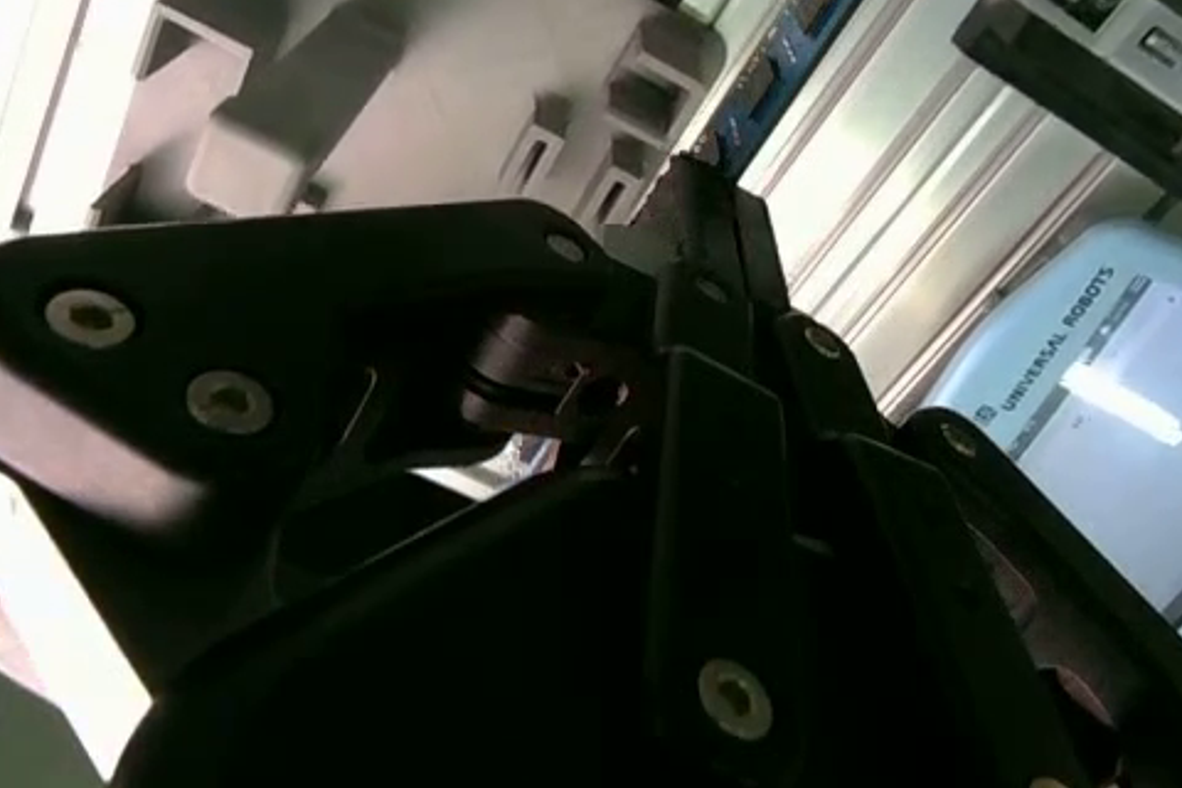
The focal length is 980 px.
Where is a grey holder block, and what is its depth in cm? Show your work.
Pixel: (272, 136)
Endpoints: (257, 79), (343, 136)
Size in the image = sqrt((343 - 257)**2 + (136 - 79)**2) = 103 px
True size ~ 3.0 cm
Depth = focal length * true size / size in the image = 980 * 3.0 / 103 = 28.5 cm
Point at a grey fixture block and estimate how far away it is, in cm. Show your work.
Pixel: (227, 8)
Endpoints: (150, 22), (285, 19)
Size in the image = sqrt((285 - 150)**2 + (22 - 19)**2) = 135 px
True size ~ 5.0 cm
Depth = focal length * true size / size in the image = 980 * 5.0 / 135 = 36.3 cm
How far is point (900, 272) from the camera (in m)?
0.451
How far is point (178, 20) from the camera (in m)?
0.348
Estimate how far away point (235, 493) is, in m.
0.069
